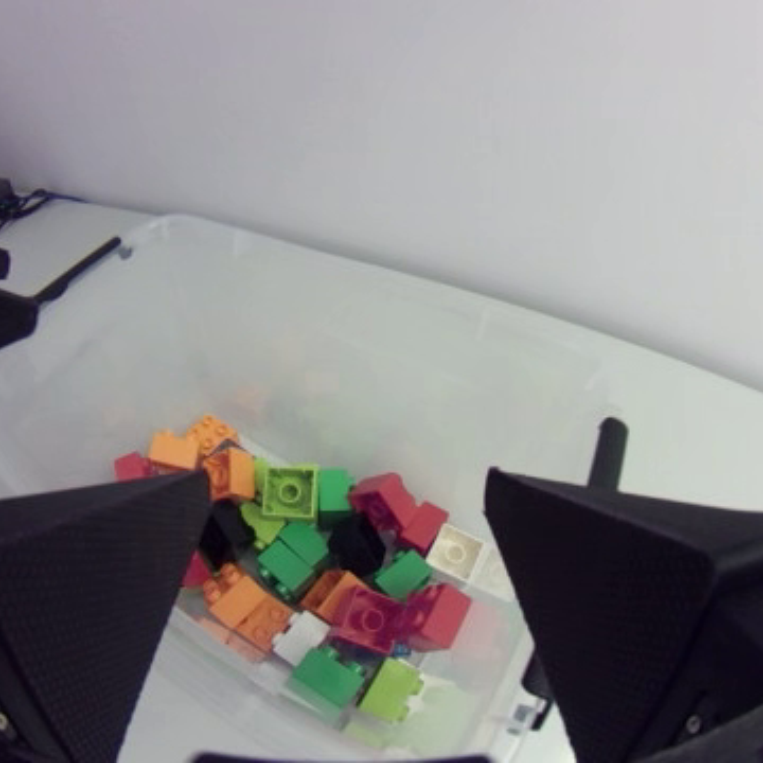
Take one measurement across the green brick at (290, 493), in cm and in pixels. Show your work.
True span ~ 3.3 cm
Edges: (290, 467), (290, 520)
Span in pixels = 520 - 467 = 53 px
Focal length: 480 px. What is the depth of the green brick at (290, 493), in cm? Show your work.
Distance from the camera = focal length * true span / span in pixels = 480 * 3.3 / 53 = 29.9 cm
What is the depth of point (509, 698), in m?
0.102
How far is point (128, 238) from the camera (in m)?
0.261
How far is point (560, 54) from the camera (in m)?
0.318
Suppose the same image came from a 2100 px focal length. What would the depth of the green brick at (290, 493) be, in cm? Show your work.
Distance from the camera = focal length * true span / span in pixels = 2100 * 3.3 / 53 = 130.8 cm
